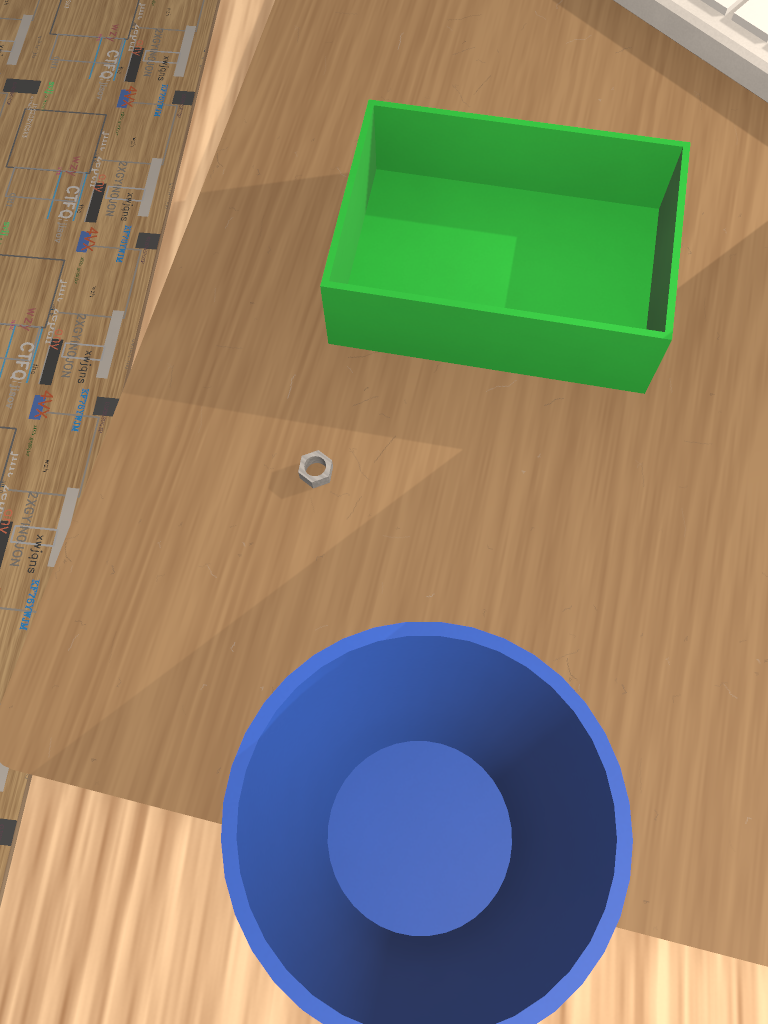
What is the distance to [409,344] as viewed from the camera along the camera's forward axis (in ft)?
0.972

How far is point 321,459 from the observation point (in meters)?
0.286

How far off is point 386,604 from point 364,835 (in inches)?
2.57

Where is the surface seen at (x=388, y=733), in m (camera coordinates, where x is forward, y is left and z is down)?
(0.244, -0.001, 0.059)

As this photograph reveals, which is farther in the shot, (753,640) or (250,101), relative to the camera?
(250,101)

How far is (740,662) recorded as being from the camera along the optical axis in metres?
0.264

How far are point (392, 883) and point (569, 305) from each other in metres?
0.188

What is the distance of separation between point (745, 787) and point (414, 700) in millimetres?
100

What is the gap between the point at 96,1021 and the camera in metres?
0.237

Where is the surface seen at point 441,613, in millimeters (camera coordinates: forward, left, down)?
(271, -17, 30)

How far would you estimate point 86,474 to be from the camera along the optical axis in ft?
4.172

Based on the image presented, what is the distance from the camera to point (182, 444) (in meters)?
0.293

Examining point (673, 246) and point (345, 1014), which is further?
point (673, 246)

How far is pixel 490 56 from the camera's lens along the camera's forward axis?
35.1 cm

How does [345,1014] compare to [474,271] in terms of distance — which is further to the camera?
[474,271]

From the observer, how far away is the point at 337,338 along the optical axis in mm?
301

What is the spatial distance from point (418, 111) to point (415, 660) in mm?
190

